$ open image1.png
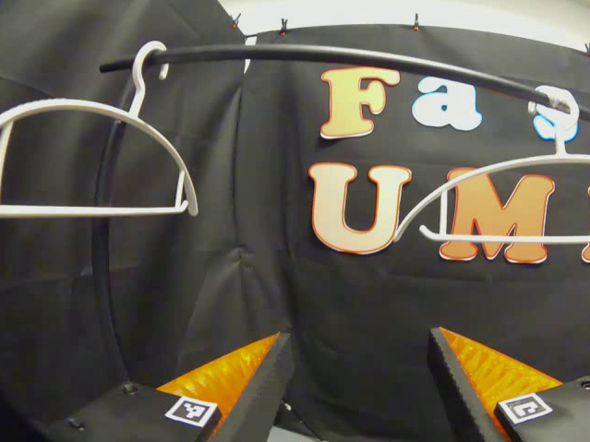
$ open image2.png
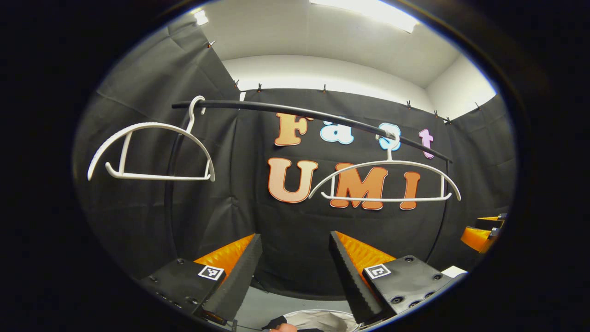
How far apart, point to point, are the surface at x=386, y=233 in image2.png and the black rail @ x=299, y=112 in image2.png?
Roughly 39.3 in in a straight line.
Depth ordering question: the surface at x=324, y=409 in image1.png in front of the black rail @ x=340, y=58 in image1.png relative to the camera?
No
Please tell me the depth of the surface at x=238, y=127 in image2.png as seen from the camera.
Roughly 41.9 in.
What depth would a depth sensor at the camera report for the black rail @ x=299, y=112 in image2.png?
Somewhere near 11.0 in.
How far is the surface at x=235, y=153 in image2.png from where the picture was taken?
It's roughly 40.4 in from the lens.
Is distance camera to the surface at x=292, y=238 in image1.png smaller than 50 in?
Yes
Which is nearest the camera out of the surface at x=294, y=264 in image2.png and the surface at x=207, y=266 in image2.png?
The surface at x=207, y=266 in image2.png is nearer.
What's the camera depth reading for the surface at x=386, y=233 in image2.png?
The camera is 29.8 in from the surface at x=386, y=233 in image2.png.
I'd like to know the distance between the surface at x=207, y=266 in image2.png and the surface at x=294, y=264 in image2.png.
Looks like 40.6 in.
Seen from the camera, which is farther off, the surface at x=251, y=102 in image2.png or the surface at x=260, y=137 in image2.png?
Probably the surface at x=260, y=137 in image2.png.
